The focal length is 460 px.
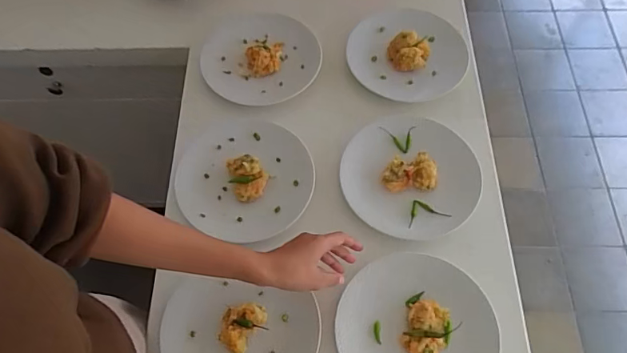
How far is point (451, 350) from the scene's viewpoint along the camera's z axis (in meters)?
0.57

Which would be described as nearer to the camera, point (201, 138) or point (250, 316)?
point (250, 316)

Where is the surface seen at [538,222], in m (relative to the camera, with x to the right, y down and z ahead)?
(0.753, 0.157, 1.537)

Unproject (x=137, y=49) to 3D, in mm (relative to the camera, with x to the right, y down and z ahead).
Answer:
(-328, -235, 865)

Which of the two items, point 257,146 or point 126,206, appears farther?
point 257,146

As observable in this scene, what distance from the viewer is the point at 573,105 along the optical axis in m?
1.83

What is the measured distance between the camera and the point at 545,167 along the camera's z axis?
5.456ft

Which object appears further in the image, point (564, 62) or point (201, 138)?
point (564, 62)

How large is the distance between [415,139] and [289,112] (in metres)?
0.21

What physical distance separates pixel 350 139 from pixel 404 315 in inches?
10.97

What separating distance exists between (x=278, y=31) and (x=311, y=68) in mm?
109

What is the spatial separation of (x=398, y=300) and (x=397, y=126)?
0.916 ft

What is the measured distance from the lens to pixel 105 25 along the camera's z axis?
0.88 metres

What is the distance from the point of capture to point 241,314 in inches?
22.76

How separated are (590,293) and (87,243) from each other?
1.50 meters

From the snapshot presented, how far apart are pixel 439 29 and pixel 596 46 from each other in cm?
155.8

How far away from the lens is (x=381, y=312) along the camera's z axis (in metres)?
0.60

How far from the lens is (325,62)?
0.82 m

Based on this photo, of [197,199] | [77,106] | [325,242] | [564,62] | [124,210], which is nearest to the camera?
[124,210]

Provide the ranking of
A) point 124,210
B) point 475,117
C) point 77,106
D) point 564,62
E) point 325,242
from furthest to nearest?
point 564,62 → point 77,106 → point 475,117 → point 325,242 → point 124,210

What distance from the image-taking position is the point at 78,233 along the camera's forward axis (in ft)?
1.24

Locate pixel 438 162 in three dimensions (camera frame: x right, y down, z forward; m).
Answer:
(0.193, -0.020, 0.712)

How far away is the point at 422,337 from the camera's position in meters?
0.56
